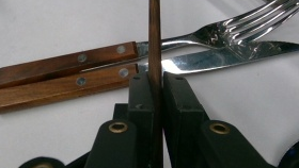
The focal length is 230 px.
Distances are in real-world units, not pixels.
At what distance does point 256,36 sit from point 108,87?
0.102 m

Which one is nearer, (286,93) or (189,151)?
(189,151)

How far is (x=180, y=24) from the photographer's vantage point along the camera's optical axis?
170 mm

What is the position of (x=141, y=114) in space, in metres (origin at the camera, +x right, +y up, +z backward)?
(-0.003, -0.009, -0.073)

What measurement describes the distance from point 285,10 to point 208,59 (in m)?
0.060

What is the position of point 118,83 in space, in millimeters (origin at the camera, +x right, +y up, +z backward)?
(-19, 0, -142)

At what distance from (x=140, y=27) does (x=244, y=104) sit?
0.088 meters

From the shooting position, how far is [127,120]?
7.2 cm

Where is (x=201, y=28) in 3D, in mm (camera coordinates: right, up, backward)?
(36, 39, -163)

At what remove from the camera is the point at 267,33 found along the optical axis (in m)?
0.154

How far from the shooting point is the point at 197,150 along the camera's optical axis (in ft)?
0.243

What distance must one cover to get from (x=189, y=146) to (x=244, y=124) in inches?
2.84

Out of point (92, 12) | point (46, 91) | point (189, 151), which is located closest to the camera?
point (189, 151)

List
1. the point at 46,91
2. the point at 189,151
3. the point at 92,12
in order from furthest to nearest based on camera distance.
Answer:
1. the point at 92,12
2. the point at 46,91
3. the point at 189,151

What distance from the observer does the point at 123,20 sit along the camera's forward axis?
0.576ft

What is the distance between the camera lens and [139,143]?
74 millimetres

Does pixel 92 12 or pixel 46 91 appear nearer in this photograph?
pixel 46 91

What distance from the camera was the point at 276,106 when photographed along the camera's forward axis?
139 millimetres

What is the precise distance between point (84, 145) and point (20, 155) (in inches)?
1.54

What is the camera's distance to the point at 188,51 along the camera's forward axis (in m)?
0.158

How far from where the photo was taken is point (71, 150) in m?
0.133

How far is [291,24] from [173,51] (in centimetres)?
8.4

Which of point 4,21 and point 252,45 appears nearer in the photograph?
point 252,45
